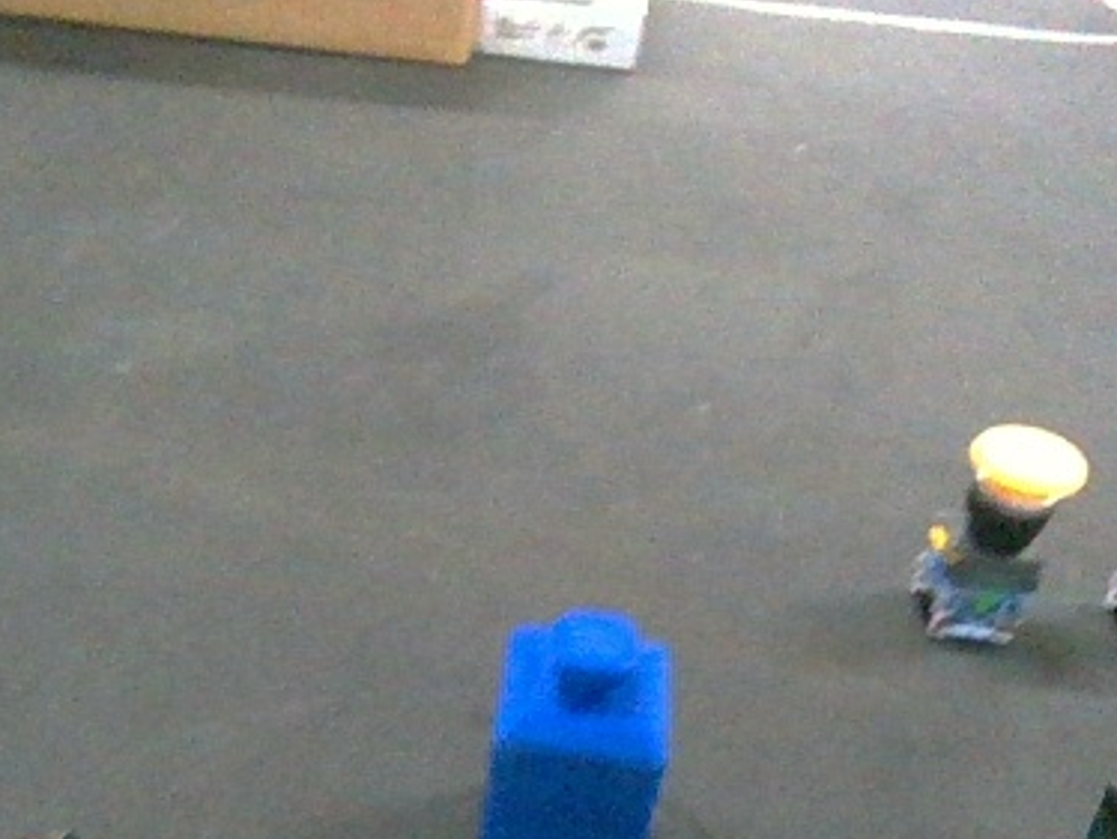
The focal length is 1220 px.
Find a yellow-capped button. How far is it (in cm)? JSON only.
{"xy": [1025, 464], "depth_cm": 42.6}
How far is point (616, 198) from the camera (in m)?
0.818
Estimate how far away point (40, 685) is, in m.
0.418
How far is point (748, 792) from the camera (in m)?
0.402
